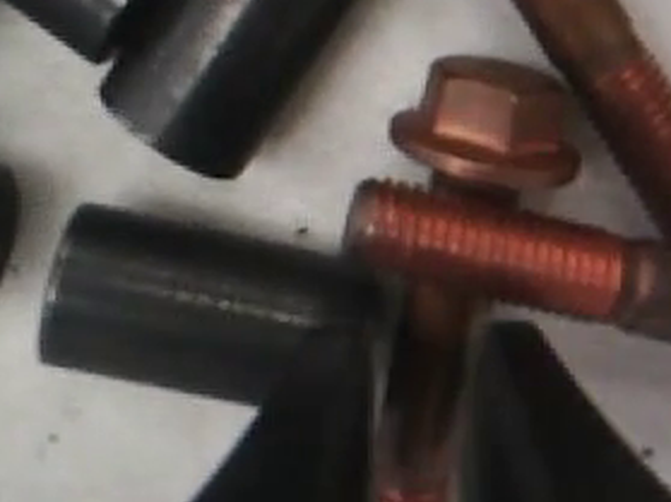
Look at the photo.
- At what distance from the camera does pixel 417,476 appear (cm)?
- about 13.1 centimetres
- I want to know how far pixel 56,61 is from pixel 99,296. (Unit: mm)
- about 28 millimetres
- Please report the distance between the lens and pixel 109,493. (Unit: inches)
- about 5.8 inches
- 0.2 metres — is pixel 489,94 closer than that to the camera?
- yes
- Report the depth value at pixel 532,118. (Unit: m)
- about 0.115 metres
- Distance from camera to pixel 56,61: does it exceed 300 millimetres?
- no
